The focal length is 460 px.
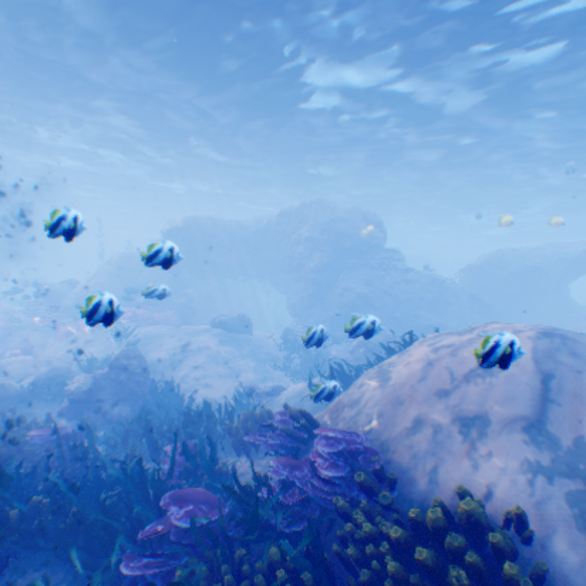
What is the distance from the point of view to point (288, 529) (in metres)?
6.09

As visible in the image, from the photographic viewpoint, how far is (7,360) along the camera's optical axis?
17.8 meters

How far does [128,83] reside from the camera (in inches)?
782

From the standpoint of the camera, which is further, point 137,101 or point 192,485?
point 137,101

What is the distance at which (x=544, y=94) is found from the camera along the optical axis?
61.8 ft

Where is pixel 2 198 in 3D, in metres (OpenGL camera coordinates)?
(-31.61, 10.19, -49.51)

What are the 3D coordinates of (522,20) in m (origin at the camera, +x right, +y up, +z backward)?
(6.93, 8.19, -14.19)

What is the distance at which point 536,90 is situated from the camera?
18.5 m

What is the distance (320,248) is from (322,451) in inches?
822

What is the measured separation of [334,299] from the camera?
25773 mm

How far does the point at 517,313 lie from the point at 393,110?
53.7 feet

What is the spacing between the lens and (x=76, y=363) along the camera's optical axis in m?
19.2

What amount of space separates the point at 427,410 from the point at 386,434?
2.31 ft

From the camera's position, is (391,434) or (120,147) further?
(120,147)

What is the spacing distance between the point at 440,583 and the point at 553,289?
30388 mm

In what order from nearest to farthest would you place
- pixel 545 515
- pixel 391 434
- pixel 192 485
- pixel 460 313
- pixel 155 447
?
pixel 545 515
pixel 391 434
pixel 192 485
pixel 155 447
pixel 460 313

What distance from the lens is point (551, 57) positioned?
16127 mm

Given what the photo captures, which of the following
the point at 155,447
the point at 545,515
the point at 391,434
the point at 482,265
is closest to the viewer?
the point at 545,515

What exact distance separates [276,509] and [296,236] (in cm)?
2261

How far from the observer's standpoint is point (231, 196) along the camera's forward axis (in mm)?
42025

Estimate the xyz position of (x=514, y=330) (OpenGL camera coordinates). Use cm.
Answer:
(372, -65, -769)

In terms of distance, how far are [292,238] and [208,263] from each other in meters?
5.60

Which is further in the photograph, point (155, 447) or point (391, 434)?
point (155, 447)
